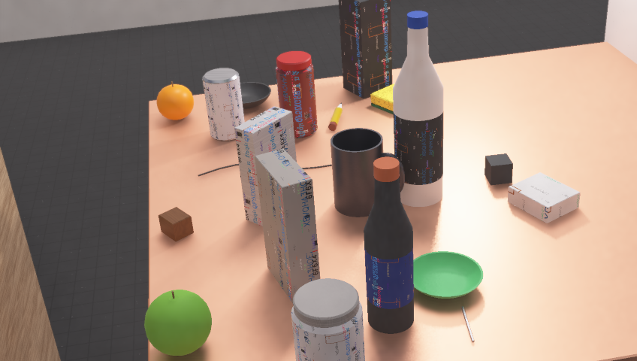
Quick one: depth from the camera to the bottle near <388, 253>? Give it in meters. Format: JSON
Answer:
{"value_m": 1.0}
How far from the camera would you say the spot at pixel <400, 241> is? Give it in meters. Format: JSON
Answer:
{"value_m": 1.0}
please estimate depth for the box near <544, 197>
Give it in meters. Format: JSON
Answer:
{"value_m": 1.3}
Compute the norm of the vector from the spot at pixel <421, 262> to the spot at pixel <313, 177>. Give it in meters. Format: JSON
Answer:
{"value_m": 0.3}
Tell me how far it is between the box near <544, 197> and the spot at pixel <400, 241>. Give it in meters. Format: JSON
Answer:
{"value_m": 0.4}
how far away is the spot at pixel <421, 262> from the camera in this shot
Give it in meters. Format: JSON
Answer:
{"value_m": 1.2}
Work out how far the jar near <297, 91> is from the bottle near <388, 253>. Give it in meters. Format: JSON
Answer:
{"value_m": 0.6}
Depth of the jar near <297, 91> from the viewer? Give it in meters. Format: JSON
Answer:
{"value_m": 1.5}
